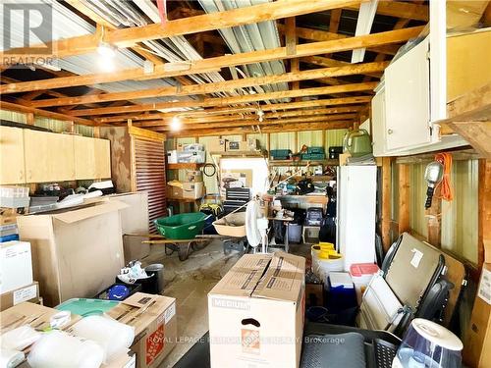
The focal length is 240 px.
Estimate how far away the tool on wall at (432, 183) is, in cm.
154.5
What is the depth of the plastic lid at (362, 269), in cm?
267.6
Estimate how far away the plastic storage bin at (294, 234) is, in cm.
481.2
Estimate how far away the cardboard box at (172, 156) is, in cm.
599.6
